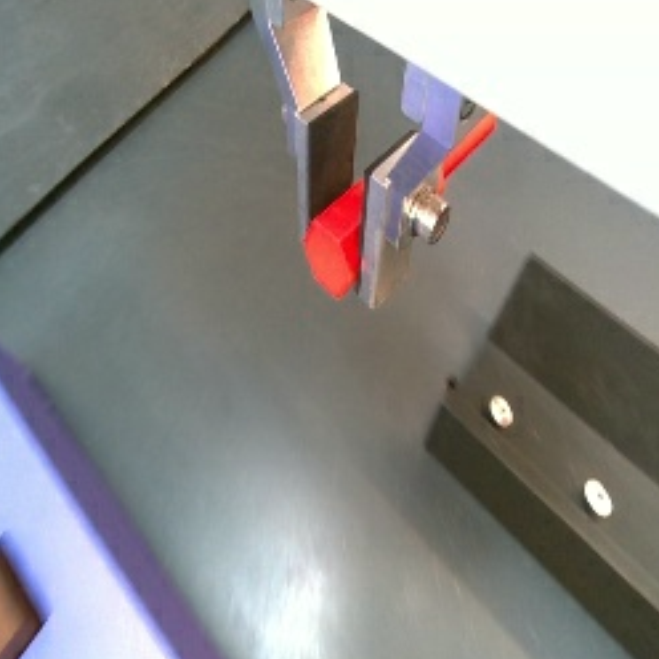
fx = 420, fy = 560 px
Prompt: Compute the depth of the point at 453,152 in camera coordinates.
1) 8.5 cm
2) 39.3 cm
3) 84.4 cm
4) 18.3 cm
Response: 4

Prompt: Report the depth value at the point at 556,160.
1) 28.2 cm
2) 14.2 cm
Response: 1

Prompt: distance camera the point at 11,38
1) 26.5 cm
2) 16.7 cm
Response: 1

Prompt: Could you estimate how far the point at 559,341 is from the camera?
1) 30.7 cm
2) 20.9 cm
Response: 2

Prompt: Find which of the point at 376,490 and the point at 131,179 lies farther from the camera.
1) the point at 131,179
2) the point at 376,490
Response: 1

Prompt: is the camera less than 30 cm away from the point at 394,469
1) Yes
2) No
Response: 1

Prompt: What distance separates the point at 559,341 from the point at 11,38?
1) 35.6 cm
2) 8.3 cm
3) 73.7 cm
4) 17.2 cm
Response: 1

